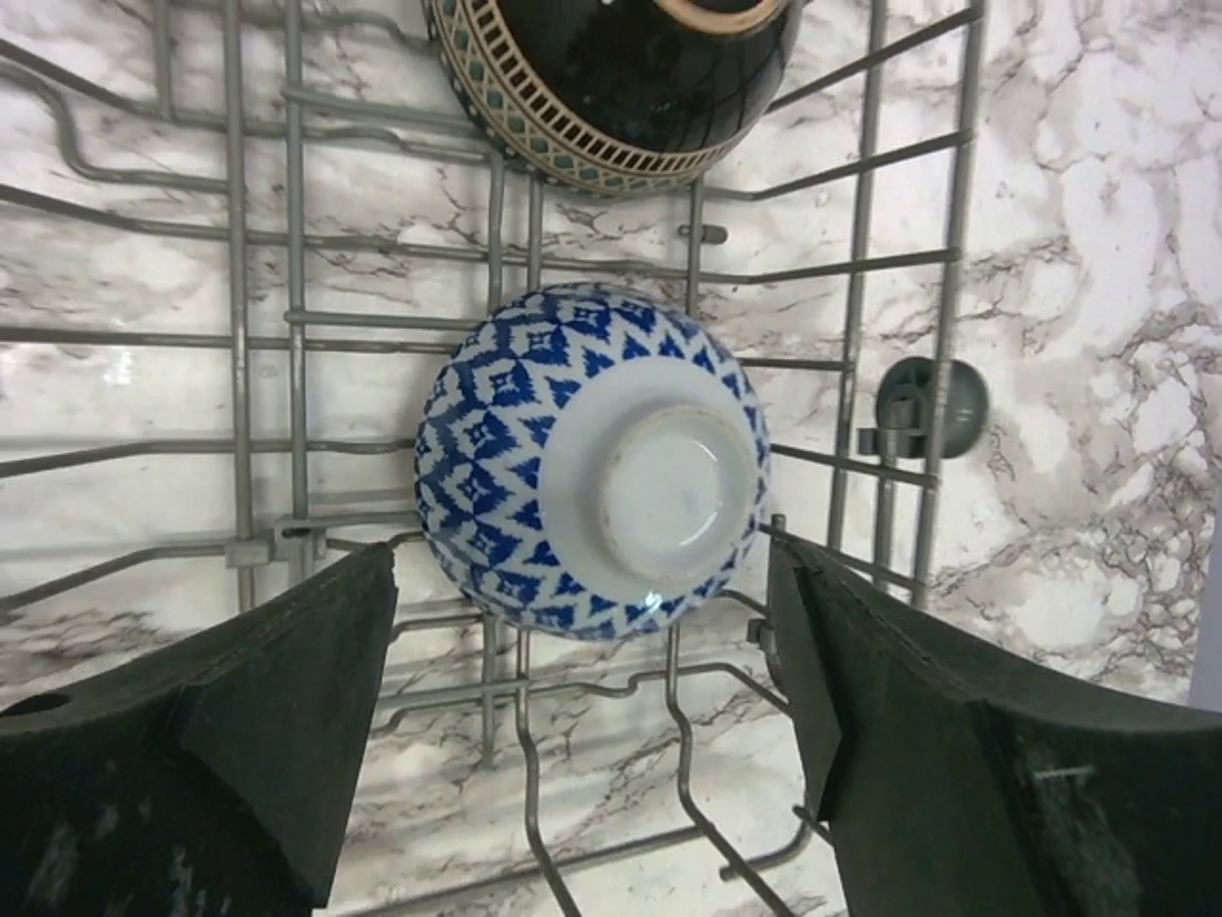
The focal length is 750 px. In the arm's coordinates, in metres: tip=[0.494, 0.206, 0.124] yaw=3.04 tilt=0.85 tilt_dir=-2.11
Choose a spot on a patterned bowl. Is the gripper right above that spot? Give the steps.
Patterned bowl: pixel (592, 440)
Where the gripper would land: (507, 517)
Offset right in the image: about 0.021 m
Offset up in the image: about 0.020 m
Image right, in the arm's axes = (cos(yaw), sin(yaw)) = (cos(3.04), sin(3.04)) = (-0.995, 0.101)
Image up, in the arm's axes = (-sin(yaw), cos(yaw)) = (-0.101, -0.995)
Move = offset right * image right + offset up * image up = 0.021 * (-0.995, 0.101) + 0.020 * (-0.101, -0.995) = (-0.023, -0.018) m
New position = tip + move = (0.494, 0.206) + (-0.023, -0.018) = (0.471, 0.188) m
Length of the move = sqrt((-0.023)^2 + (-0.018)^2) = 0.029 m
Lined up (within 0.02 m)? 0.029 >= 0.02, so no
